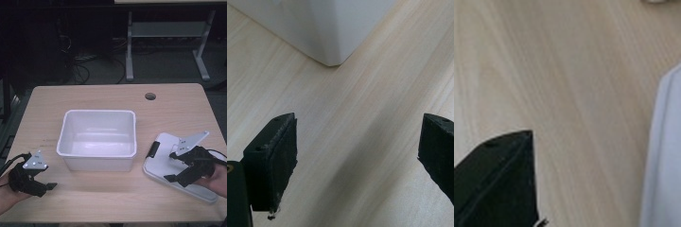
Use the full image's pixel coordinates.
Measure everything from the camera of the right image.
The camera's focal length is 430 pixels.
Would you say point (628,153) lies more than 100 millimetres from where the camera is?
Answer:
yes
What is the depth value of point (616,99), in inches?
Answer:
8.3 inches
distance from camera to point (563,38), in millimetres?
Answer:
230 millimetres
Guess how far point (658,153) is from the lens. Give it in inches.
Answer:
7.0 inches
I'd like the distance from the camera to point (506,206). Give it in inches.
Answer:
3.3 inches
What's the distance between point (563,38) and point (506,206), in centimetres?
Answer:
15.6 centimetres
